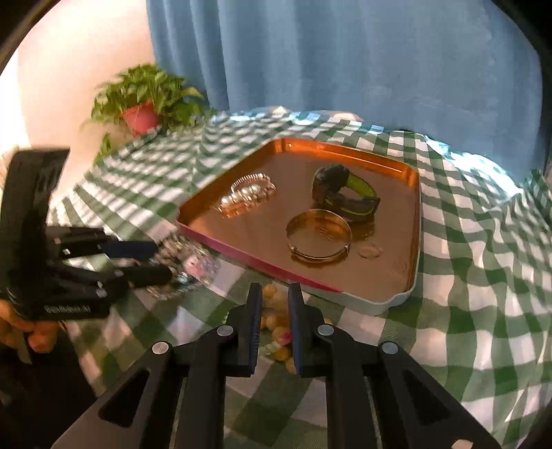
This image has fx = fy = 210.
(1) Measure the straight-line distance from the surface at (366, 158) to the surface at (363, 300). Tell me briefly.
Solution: The distance is about 25.1 centimetres.
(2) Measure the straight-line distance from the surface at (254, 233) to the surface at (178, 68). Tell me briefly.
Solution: The distance is about 74.9 centimetres.
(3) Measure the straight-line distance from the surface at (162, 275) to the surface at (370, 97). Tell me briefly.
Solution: The distance is about 50.1 centimetres.
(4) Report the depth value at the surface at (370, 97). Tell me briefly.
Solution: Looks like 36.5 centimetres.
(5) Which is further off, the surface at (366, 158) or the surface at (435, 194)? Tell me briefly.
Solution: The surface at (366, 158) is further away.
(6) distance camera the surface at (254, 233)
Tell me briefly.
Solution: Looks like 21.0 centimetres.
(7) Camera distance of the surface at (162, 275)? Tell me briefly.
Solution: Close to 15.6 centimetres.
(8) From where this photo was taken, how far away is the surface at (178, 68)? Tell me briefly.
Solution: Roughly 52.9 centimetres from the viewpoint.
